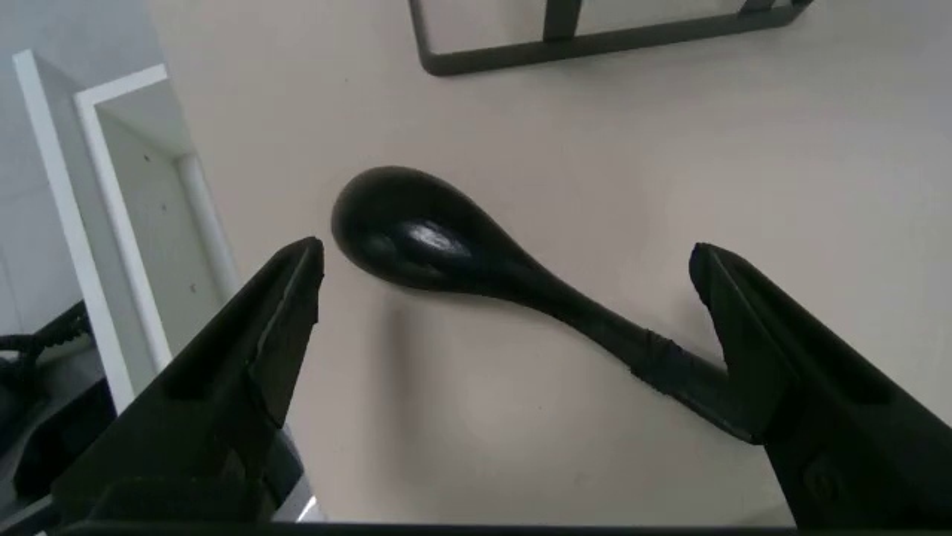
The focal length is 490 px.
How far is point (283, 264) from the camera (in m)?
0.109
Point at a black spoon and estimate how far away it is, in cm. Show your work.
Position in the image: (414, 233)
Opposite edges: (339, 197), (699, 358)
Span in pixels = sqrt((699 - 339)^2 + (358 - 197)^2) = 394 px
Physical span ≈ 13.8 cm
Distance = focal length * physical span / span in pixels = 490 * 13.8 / 394 = 17.2 cm
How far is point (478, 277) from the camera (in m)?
0.161
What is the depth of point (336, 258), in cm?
18.0
